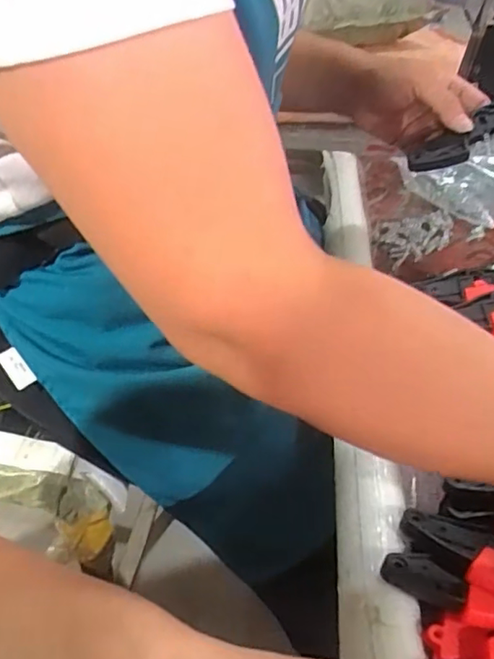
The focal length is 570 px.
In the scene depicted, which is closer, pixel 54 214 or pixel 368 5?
pixel 54 214

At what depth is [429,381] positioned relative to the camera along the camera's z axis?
0.800 feet

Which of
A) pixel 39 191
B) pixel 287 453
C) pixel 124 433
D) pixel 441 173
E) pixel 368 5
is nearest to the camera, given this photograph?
pixel 39 191

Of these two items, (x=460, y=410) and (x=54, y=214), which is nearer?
(x=460, y=410)

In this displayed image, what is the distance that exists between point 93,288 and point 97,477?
16.7 cm

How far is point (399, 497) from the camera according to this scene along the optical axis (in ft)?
1.268

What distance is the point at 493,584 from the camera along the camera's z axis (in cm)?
33.1

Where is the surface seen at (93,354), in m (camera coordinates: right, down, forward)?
(-0.116, 0.020, 0.433)

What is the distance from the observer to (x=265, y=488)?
1.708ft

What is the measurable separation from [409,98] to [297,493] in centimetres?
36.9

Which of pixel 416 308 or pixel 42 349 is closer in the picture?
pixel 416 308

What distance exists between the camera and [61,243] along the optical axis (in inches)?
15.87

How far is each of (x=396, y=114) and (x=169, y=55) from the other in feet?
1.261

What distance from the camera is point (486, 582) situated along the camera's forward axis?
1.094ft

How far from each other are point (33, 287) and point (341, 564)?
28.9 cm

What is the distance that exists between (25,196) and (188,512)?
0.307 meters

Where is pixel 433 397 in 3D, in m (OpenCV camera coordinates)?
(0.081, 0.030, 0.248)

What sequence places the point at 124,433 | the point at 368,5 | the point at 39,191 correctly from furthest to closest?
1. the point at 368,5
2. the point at 124,433
3. the point at 39,191

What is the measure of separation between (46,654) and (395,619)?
0.657 feet

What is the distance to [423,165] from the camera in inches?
20.22

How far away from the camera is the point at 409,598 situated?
33.9 centimetres

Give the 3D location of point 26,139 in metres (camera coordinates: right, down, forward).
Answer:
(-0.092, -0.079, 0.247)

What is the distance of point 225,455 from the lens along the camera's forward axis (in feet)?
1.619
